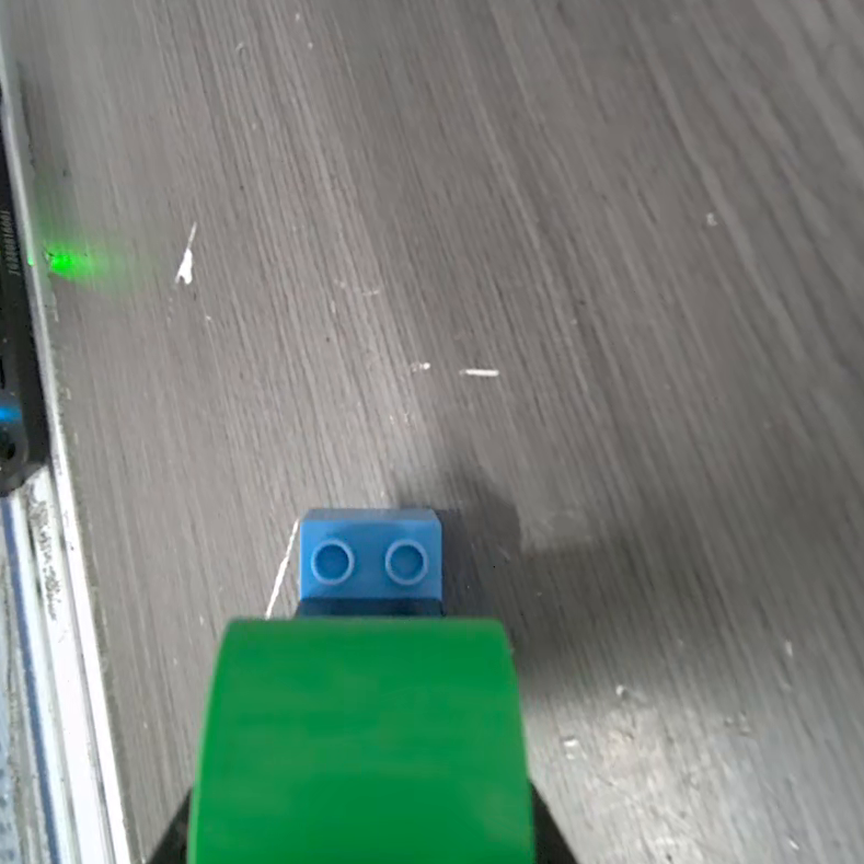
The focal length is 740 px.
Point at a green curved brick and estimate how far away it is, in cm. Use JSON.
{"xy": [359, 827], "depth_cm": 6.8}
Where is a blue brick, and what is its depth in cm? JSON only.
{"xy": [366, 553], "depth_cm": 16.0}
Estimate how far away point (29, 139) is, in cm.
34.8
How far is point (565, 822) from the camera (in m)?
0.157
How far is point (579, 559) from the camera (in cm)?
15.5
